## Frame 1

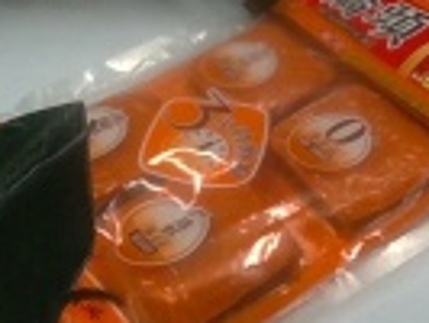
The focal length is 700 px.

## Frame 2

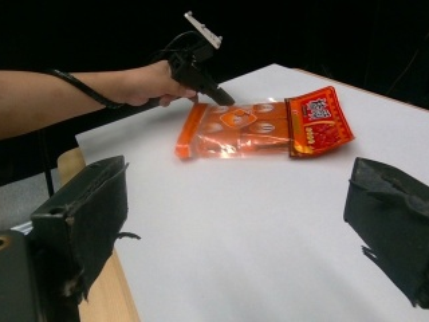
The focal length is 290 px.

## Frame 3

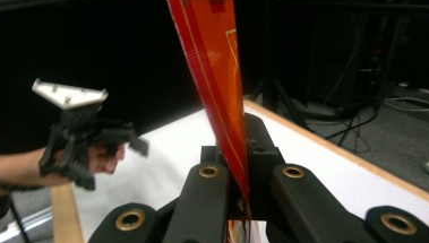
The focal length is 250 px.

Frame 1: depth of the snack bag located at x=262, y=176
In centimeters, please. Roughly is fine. 29
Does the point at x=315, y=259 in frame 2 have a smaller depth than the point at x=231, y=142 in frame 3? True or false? False
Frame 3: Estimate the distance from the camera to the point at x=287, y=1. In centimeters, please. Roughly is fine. 134
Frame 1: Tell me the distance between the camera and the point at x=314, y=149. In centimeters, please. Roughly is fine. 29
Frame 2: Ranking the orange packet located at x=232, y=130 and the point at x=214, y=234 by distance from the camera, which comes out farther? orange packet located at x=232, y=130
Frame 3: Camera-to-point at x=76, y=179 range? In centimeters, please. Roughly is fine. 29
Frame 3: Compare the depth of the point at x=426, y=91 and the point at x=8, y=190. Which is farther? point at x=426, y=91
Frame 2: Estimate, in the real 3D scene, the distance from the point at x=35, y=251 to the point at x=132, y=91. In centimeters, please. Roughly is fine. 46
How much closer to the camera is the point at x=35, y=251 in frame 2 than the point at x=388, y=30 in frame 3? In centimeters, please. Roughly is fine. 167
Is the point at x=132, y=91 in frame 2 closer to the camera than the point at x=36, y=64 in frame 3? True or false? True
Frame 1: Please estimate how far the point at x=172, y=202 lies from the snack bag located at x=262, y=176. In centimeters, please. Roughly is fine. 4
